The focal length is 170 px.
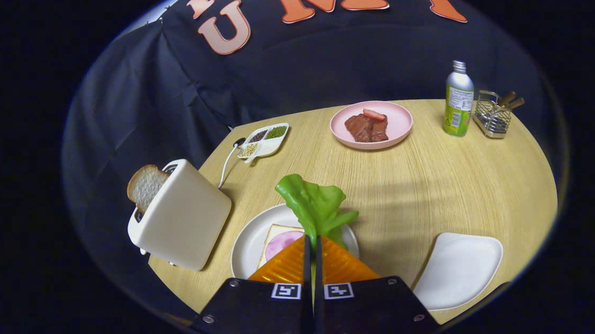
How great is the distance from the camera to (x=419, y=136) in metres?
0.318

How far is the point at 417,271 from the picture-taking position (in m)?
0.146

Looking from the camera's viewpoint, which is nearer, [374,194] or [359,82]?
[374,194]

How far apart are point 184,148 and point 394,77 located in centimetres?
115.6

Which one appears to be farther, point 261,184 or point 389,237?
point 261,184

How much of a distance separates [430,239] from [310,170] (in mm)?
283

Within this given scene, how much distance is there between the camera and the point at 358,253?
0.607 ft

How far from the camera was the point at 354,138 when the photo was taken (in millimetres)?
394

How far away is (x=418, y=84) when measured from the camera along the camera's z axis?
41.9 cm

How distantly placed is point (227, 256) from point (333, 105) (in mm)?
690

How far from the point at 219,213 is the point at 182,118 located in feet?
2.944

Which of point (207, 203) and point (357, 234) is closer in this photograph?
point (357, 234)

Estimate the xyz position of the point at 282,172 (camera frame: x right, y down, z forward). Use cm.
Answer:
(-3.6, 1.5, 41.2)

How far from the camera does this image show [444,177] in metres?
0.224

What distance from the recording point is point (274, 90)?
73.0 cm

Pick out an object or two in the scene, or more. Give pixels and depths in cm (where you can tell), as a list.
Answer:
- bread slice [271,235]: 25.4 cm
- worktop [421,181]: 24.5 cm
- leafy greens [314,206]: 16.1 cm
- empty white tray [460,271]
- white plate [248,247]: 26.3 cm
- toaster [184,216]: 25.3 cm

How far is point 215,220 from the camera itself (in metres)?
0.315

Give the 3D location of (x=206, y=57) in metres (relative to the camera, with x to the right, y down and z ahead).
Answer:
(-0.526, -0.686, 0.673)
